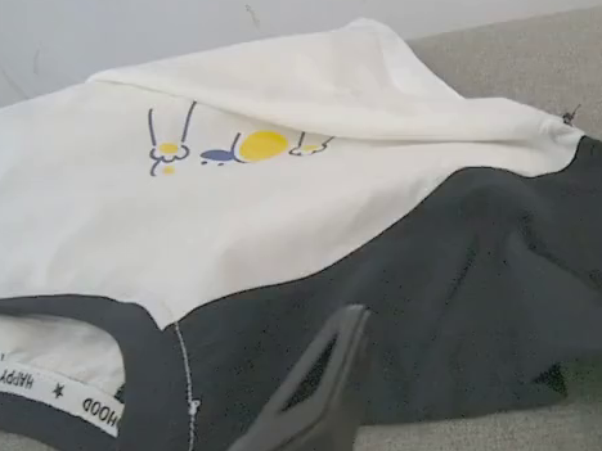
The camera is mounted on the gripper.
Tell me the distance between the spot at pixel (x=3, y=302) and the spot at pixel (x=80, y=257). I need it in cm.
3.1 cm
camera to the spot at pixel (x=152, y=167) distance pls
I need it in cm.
32.8 cm
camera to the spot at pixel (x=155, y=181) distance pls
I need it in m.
0.319 m
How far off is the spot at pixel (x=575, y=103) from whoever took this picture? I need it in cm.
29.4 cm
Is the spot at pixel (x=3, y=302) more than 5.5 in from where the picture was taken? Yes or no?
yes
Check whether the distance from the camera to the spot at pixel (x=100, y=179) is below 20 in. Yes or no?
yes
